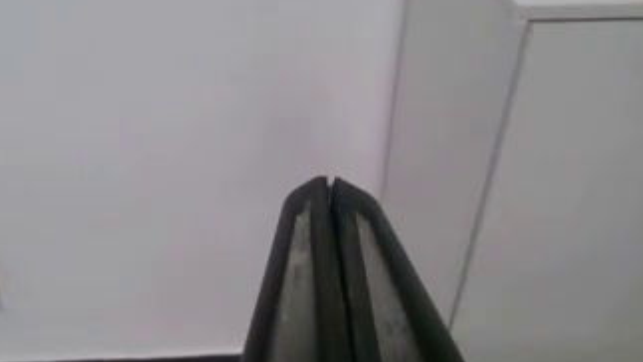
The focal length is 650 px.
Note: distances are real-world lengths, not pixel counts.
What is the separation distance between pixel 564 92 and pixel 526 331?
0.23 m

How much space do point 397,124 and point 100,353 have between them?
50.3 cm

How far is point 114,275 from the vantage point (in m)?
0.77

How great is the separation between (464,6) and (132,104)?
1.117ft

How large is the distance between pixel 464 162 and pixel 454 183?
2.6 cm

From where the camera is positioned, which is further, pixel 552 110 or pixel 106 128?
pixel 106 128

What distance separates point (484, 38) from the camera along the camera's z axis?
42.2 centimetres

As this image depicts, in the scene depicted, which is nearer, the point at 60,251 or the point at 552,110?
the point at 552,110

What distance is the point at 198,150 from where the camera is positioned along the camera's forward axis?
67.8 centimetres

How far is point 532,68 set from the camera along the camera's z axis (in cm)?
38.5

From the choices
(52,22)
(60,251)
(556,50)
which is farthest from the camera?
(60,251)

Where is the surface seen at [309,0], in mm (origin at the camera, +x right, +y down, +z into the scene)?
(-12, -163, 605)

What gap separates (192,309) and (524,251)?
47.2 cm

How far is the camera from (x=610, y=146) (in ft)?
1.41

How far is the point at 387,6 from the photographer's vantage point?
2.020 ft

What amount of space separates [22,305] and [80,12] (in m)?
0.39

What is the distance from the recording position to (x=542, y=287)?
50.7 centimetres

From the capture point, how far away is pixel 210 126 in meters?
0.66

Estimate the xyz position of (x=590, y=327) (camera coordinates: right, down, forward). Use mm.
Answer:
(223, 122, 547)

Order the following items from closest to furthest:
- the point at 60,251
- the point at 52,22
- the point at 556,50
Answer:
the point at 556,50 < the point at 52,22 < the point at 60,251

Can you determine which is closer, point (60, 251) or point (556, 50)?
point (556, 50)

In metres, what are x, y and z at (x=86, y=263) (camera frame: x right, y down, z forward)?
(-0.279, 0.098, 0.746)

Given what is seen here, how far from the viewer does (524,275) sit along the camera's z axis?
1.626 feet
